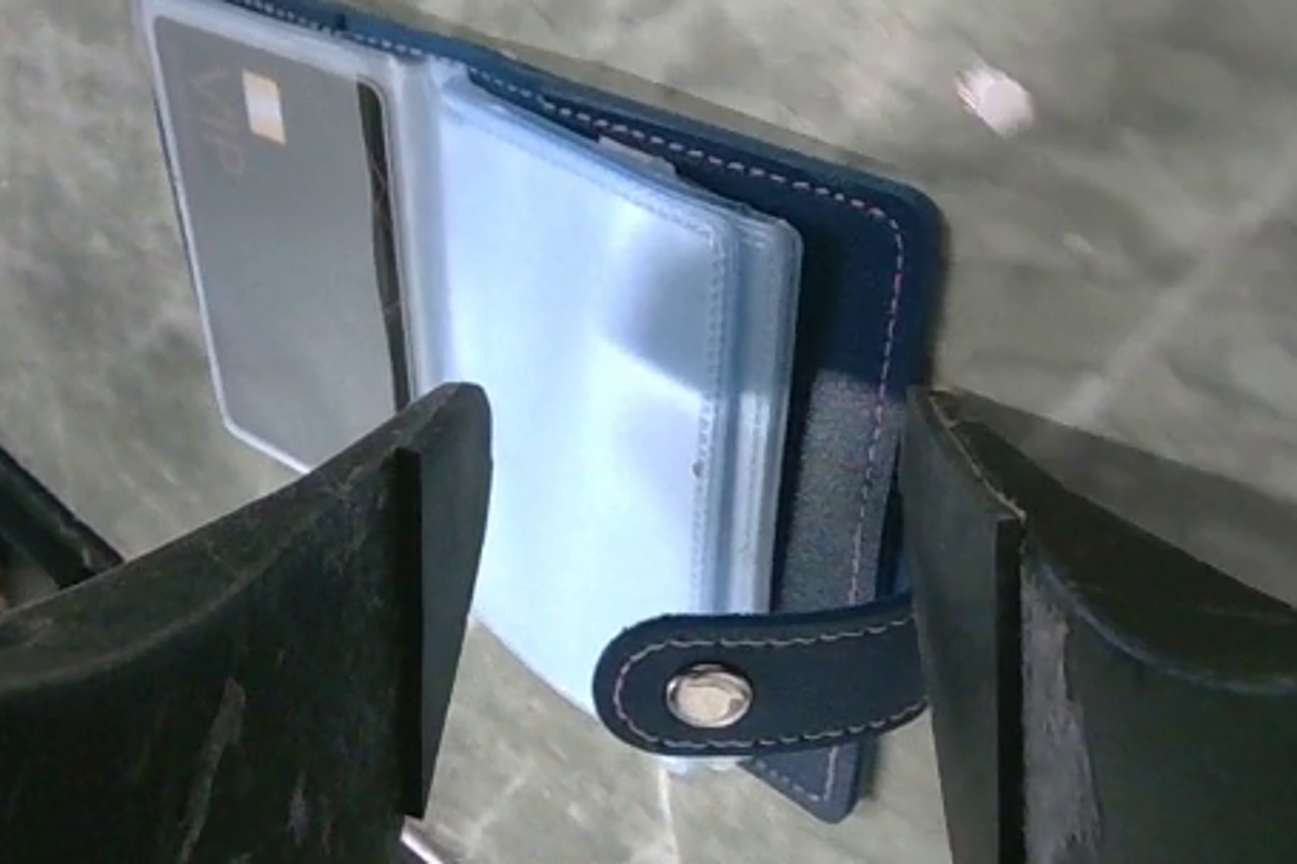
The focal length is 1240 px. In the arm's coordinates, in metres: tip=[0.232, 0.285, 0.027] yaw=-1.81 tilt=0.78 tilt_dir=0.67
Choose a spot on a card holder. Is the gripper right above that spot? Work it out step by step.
Card holder: at (759, 671)
Where the gripper would land: (739, 386)
Offset right in the image: about 0.017 m
Offset up in the image: about -0.024 m
Image right, in the arm's axes = (cos(yaw), sin(yaw)) = (cos(-1.81), sin(-1.81)) = (-0.237, -0.972)
Image up, in the arm's axes = (-sin(yaw), cos(yaw)) = (0.972, -0.237)
Move = offset right * image right + offset up * image up = 0.017 * (-0.237, -0.972) + (-0.024) * (0.972, -0.237) = (-0.027, -0.011) m
Goal = tip + move = (0.232, 0.285) + (-0.027, -0.011) = (0.205, 0.274) m
Length of the move = sqrt((-0.027)^2 + (-0.011)^2) = 0.029 m
Lined up (within 0.02 m)? 0.029 >= 0.02, so no
